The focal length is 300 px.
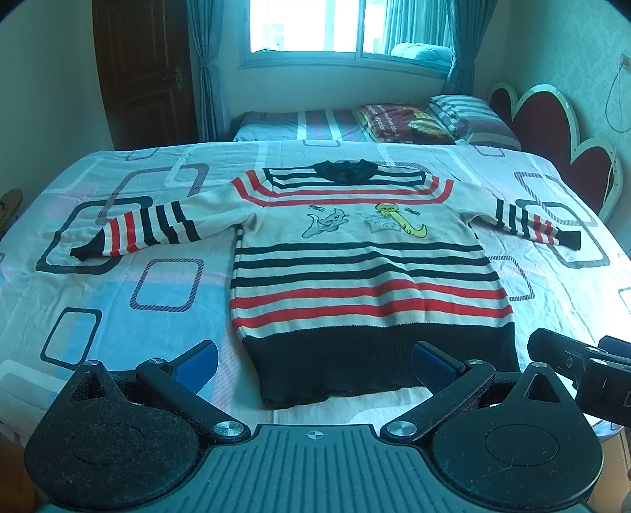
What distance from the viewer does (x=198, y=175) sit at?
71.3 centimetres

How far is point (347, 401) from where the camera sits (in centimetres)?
31.7

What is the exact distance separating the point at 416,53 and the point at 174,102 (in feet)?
6.862

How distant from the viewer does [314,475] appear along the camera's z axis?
0.159 feet

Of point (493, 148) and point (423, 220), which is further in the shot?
point (493, 148)

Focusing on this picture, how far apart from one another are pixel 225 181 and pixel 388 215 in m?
0.404

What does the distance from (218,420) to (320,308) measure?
13.25 inches

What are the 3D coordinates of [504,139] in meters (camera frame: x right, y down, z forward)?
(1.222, -0.875, 1.447)

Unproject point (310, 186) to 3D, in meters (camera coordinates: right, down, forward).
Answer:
(-0.009, -0.199, 0.633)

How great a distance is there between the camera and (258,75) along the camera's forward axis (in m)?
1.797

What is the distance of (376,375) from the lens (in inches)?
13.17

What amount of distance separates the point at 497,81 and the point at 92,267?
9.269 ft

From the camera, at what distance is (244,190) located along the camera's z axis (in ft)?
2.009

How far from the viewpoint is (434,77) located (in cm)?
181.7

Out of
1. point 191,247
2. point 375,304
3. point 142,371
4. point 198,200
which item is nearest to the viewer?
point 142,371

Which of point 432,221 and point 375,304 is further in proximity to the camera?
point 432,221

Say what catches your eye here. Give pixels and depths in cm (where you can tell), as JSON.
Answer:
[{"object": "red headboard", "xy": [552, 130]}, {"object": "dark wooden door", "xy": [145, 75], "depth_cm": 162.9}, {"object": "window", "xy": [315, 28]}, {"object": "bed", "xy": [118, 284], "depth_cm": 42.4}, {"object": "small cream sweater", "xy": [355, 252], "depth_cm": 47.9}]

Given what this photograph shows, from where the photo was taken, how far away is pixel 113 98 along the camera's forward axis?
1705mm
